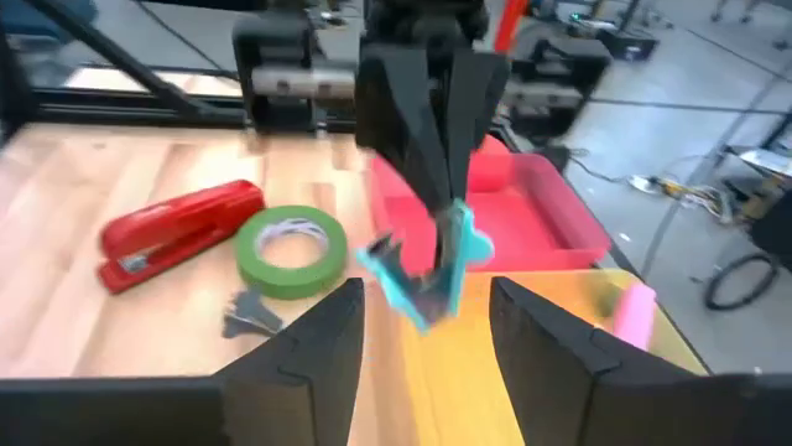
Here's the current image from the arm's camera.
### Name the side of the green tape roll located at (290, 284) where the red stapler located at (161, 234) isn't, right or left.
Right.

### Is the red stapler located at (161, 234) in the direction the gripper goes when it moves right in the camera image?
No.

